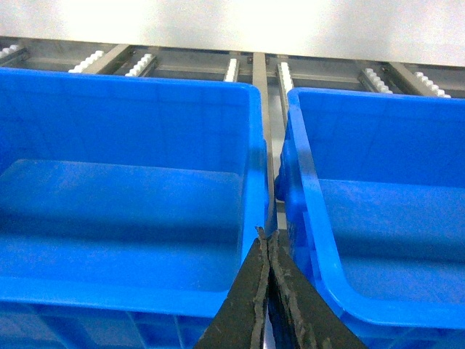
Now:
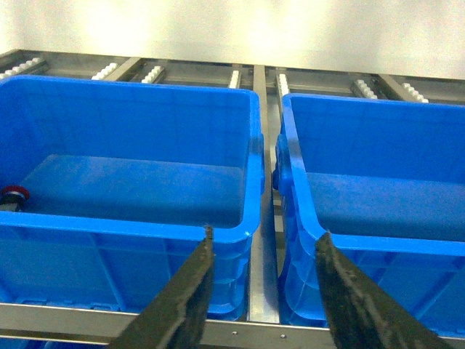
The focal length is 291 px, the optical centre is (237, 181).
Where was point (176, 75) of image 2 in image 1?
[169, 64]
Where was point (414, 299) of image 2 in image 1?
out of view
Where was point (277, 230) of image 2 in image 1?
hidden
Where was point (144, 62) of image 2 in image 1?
[133, 50]
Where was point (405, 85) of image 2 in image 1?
[417, 74]
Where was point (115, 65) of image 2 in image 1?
[101, 52]
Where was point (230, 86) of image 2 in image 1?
[227, 76]
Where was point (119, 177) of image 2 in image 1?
[98, 185]
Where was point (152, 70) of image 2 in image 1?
[141, 59]
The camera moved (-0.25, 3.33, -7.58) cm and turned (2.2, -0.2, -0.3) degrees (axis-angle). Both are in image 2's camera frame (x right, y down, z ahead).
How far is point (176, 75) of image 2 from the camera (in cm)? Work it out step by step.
Same point in image 1: (169, 64)
Lens distortion: small
With the camera's turn undone = (169, 64) rotated by (-2.2, 0.2, 0.3) degrees = (172, 77)
Shift in x = 172 − 176 = -4 px, too small to triangulate
Depth by eye ≈ 111.6 cm
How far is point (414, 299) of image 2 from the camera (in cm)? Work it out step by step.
Same point in image 1: out of view, so can't triangulate
Depth by eye ≈ 29.5 cm
